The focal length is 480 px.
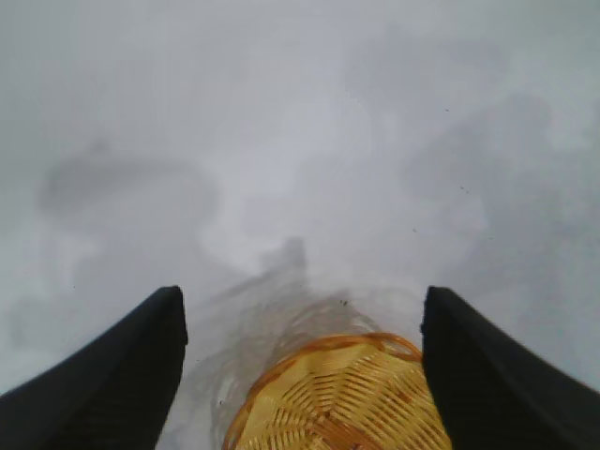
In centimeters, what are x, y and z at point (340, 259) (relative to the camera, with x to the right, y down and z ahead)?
(2.0, 2.6, 27.4)

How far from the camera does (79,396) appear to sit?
74mm

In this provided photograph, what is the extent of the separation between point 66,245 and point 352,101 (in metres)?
0.172

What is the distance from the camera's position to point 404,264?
0.279m

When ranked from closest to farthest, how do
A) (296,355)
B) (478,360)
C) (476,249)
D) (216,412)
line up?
1. (478,360)
2. (296,355)
3. (216,412)
4. (476,249)

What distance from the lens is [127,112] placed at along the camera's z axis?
0.256 meters

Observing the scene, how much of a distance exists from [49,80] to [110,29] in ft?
0.133

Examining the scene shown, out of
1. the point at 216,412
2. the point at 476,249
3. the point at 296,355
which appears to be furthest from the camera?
the point at 476,249

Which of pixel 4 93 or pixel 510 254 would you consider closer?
pixel 4 93

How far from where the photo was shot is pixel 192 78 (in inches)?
10.34

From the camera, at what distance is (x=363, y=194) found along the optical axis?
278 millimetres

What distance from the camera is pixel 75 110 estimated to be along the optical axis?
0.251 metres

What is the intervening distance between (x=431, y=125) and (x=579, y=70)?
0.106m

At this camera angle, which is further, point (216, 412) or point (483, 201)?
point (483, 201)

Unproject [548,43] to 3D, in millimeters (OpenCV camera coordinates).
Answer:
(150, -105, 302)

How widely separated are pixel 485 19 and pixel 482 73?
0.110 feet

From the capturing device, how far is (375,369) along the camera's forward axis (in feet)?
0.790

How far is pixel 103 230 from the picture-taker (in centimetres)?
25.2

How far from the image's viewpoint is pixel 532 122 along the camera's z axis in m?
0.298

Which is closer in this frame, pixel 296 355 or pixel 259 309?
pixel 296 355

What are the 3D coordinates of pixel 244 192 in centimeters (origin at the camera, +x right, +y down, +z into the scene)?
(-3.4, -1.1, 26.6)

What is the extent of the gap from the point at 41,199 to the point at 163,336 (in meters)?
0.186

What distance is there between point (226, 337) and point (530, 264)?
0.603ft
